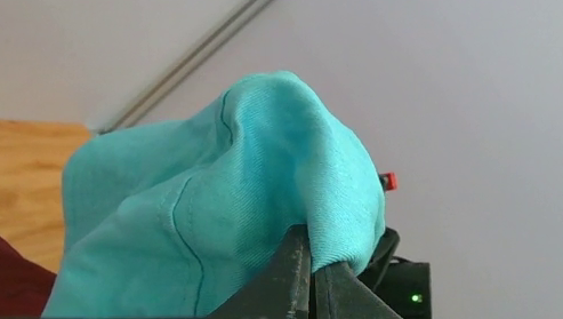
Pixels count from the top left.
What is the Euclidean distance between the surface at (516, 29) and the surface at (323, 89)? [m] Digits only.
0.331
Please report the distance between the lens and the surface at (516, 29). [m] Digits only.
0.767
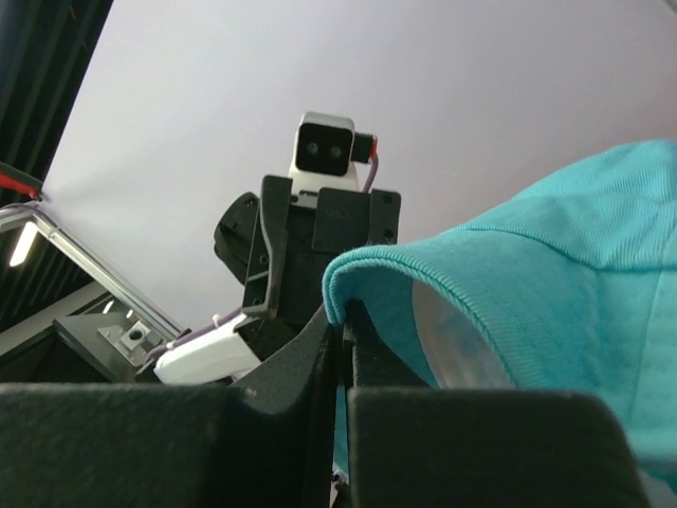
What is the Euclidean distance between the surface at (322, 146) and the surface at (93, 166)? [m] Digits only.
0.764
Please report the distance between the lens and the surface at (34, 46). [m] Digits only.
2.213
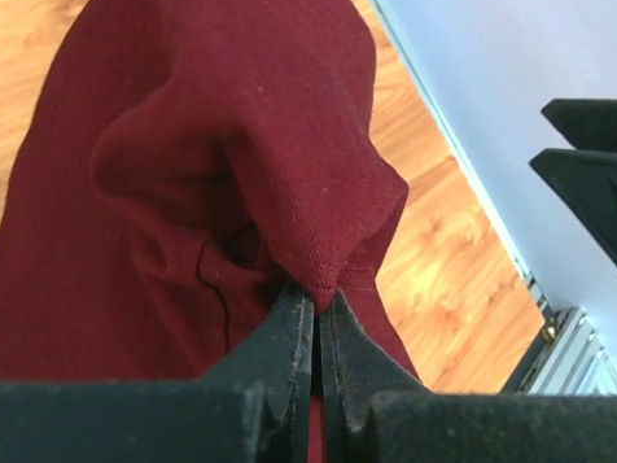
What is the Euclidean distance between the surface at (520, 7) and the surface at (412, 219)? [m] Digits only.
0.296
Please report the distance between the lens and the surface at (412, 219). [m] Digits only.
0.639
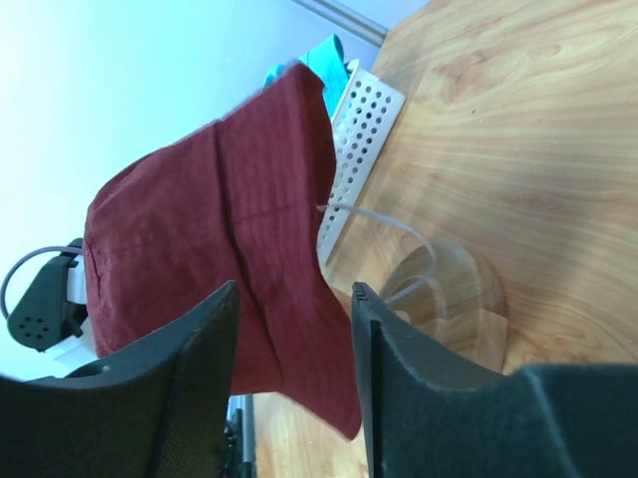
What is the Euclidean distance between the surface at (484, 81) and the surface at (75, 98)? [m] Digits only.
0.747
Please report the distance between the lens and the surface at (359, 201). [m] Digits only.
0.603
